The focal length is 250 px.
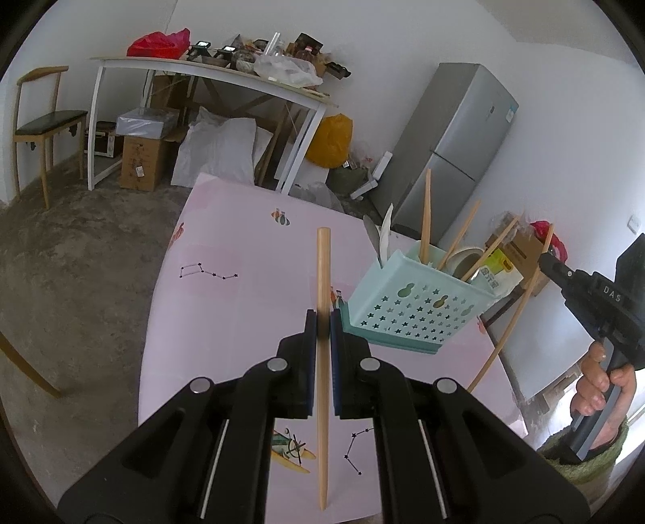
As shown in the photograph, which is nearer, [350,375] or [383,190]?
[350,375]

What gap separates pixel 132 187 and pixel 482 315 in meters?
2.448

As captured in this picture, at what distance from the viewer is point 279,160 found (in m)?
1.670

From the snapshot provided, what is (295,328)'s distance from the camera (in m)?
0.291

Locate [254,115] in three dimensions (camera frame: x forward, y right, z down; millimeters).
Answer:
(1592, -522, -1064)

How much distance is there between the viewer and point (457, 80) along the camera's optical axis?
1384 mm

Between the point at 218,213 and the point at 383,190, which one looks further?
the point at 383,190

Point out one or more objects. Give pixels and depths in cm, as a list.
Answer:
- teal basket (407, 306): 28.7 cm
- pink table (242, 241): 37.2 cm
- white cup (464, 257): 29.3 cm

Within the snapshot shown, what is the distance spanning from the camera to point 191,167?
1206 mm

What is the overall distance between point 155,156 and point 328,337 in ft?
4.335

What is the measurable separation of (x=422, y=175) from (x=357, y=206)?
62.6 cm

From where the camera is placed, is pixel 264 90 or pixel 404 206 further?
pixel 404 206

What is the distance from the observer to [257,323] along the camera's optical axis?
0.273 metres

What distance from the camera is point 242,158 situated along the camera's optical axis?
1368mm

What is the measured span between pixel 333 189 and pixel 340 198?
103 millimetres

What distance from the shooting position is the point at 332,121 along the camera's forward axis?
5.423 feet

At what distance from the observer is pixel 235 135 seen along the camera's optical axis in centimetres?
126.8

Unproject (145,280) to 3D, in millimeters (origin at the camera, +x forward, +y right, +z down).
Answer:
(729, -651, 86)
